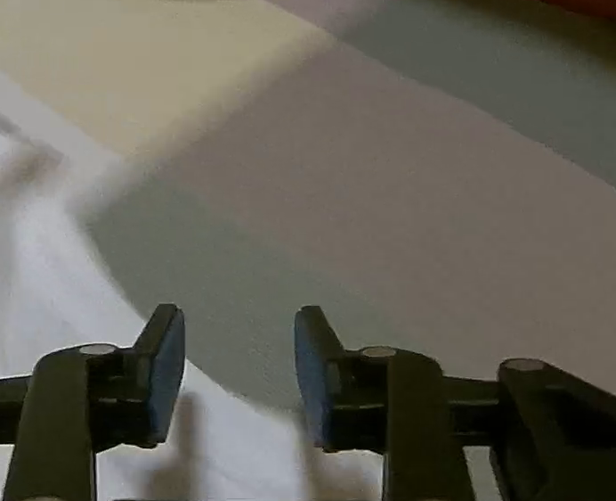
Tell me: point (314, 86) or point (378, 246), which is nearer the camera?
point (378, 246)
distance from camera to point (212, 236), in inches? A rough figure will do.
9 in
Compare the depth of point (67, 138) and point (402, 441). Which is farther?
point (67, 138)
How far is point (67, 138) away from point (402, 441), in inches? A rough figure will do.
8 in
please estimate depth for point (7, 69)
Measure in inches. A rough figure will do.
10 in
